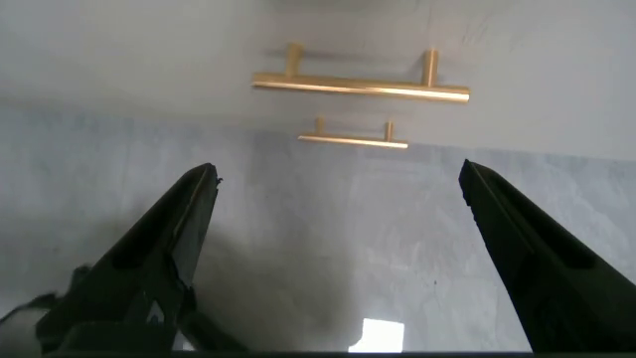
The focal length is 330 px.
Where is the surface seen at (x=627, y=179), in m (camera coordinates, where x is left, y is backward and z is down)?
(-0.567, -0.588, 0.002)

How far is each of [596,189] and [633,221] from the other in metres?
0.082

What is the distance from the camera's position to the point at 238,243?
662 mm

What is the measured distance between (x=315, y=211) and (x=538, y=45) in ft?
1.597

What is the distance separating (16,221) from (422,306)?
901mm

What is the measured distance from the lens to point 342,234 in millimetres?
638

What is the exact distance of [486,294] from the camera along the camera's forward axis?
604mm

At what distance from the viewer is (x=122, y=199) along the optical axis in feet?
2.336

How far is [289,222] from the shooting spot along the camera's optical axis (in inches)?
25.69

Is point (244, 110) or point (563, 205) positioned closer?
point (244, 110)

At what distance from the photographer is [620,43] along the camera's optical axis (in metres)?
0.203

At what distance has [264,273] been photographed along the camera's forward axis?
65.4 centimetres

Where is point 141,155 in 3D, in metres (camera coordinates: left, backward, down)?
(0.383, -0.712, -0.050)

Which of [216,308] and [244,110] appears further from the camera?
[216,308]

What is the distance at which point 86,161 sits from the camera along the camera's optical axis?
0.726m

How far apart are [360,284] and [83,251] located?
598mm

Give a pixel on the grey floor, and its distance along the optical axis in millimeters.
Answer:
(328, 260), 641 millimeters

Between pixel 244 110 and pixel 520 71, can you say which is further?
pixel 244 110
